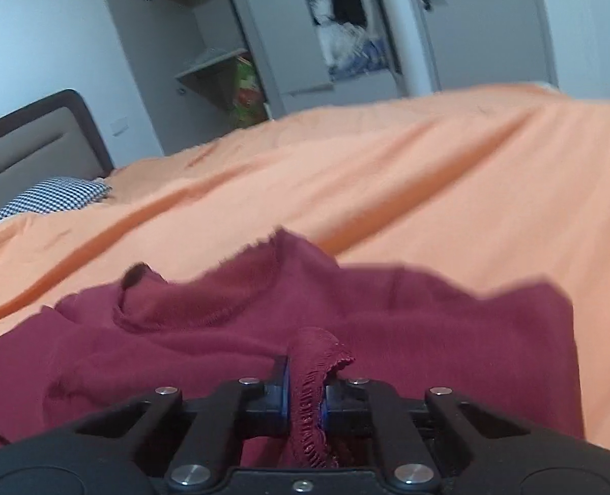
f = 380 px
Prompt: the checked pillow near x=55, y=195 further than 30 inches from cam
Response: Yes.

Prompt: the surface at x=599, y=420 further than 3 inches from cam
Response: Yes.

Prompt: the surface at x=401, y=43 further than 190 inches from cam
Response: No.

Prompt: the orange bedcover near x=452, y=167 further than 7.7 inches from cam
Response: Yes.

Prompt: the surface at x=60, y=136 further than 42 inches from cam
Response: Yes.

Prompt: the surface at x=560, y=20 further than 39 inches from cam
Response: Yes.

